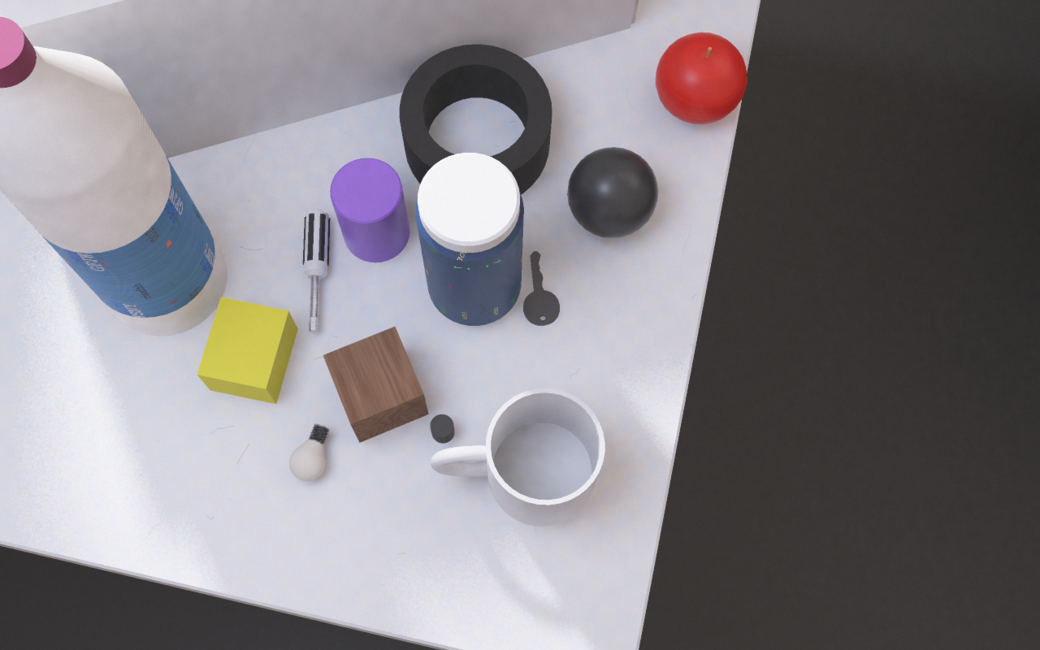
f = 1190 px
- closest to lens, the cap at 442,428 or pixel 277,648: The cap at 442,428
- farther item, pixel 971,421 vs the cylinder at 370,210: Pixel 971,421
- the block at 376,384 depth from viewpoint: 78.7 centimetres
- sensor-to-pixel 357,352 distance: 79.5 centimetres
- pixel 727,213 z distance from camera: 164.6 centimetres
- which farther pixel 897,274 or pixel 181,38: Pixel 897,274
- pixel 449,409 distance from viewpoint: 83.6 centimetres
- the block at 376,384 to the cylinder at 370,210 straight line: 11.8 centimetres
